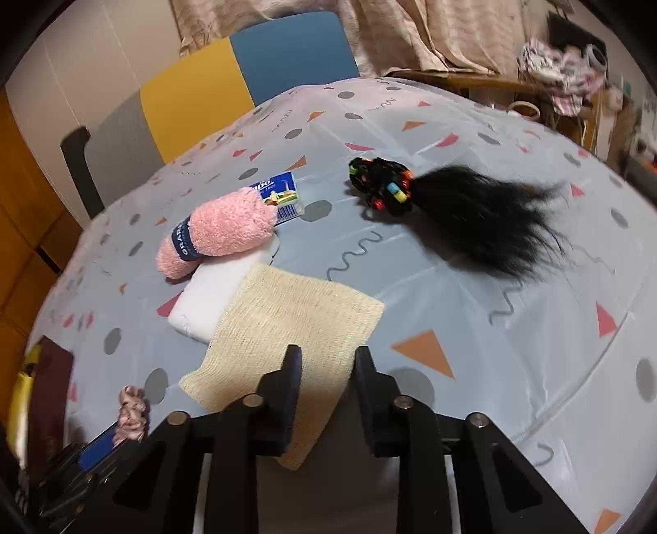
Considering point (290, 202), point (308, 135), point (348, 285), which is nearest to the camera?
point (348, 285)

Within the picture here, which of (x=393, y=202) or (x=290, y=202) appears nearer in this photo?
(x=393, y=202)

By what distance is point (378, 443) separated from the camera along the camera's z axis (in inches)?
2.52

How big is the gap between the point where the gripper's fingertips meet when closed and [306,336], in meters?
0.017

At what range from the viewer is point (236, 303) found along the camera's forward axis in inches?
6.01

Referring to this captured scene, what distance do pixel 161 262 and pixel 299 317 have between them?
14.6 cm

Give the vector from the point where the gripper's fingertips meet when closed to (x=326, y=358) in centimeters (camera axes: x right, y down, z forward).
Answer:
(-0.1, 0.1, -0.2)

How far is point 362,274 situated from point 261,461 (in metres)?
0.126

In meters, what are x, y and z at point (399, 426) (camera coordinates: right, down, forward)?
(0.023, 0.044, 0.069)

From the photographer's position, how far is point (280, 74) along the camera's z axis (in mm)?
600

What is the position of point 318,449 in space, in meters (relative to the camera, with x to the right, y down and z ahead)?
(-0.004, 0.077, 0.102)

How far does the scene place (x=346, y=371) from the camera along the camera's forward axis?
12.1 centimetres

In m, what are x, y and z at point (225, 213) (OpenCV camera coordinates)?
(-0.069, -0.050, 0.159)

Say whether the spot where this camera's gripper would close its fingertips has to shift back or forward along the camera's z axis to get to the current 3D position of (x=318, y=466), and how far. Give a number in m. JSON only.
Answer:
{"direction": "back", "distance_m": 0.034}

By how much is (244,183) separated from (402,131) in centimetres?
21.7

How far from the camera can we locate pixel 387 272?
0.158 metres

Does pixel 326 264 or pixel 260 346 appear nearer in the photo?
pixel 260 346

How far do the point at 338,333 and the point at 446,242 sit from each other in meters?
0.097

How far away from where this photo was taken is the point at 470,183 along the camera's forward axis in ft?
0.421

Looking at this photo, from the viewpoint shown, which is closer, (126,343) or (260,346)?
(260,346)

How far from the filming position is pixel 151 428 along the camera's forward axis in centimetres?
12.1

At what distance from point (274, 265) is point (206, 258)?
56 millimetres

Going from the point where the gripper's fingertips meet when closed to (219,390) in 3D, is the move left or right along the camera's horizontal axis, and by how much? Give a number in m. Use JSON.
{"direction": "left", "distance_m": 0.060}

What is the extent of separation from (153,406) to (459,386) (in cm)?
19.2

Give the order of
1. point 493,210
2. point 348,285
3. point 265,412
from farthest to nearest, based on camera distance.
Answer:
point 348,285
point 493,210
point 265,412

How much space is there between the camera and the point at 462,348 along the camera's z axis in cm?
11.4

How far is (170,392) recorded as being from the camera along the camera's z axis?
5.45 inches
